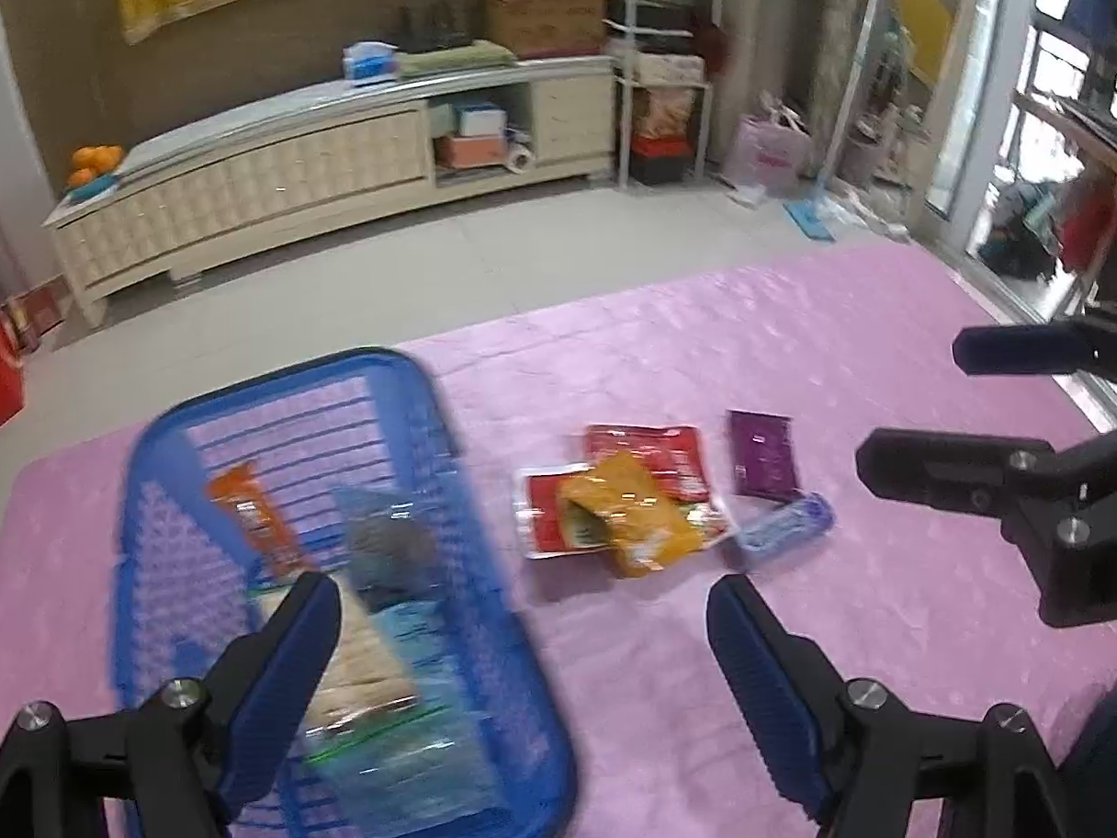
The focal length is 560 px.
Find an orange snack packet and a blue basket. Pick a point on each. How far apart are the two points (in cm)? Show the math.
Orange snack packet: at (651, 532), depth ≈ 33.4 cm
Blue basket: at (361, 416), depth ≈ 31.2 cm
Gap in the image plane ≈ 18.5 cm
Depth gap = 33.4 − 31.2 = 2.2 cm
Straight-line distance = √(gap in the image plane² + depth gap²) = √(18.5² + 2.2²) = 18.6 cm
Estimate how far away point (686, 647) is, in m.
0.300
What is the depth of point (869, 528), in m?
0.343
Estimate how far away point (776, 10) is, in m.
1.273
